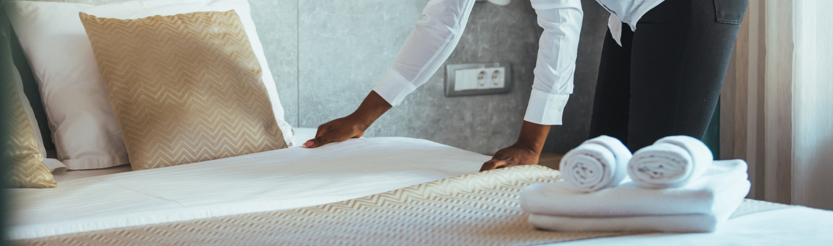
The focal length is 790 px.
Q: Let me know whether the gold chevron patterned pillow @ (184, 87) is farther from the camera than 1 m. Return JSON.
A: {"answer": true}
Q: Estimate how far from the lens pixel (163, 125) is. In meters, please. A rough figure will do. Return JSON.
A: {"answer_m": 1.8}
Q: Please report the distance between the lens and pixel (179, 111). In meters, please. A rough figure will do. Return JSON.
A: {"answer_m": 1.8}
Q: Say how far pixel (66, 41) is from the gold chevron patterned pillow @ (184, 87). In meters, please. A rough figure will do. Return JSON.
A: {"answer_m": 0.3}
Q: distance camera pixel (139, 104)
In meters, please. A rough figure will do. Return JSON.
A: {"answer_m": 1.8}
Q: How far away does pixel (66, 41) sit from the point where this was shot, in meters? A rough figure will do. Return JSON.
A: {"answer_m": 1.9}
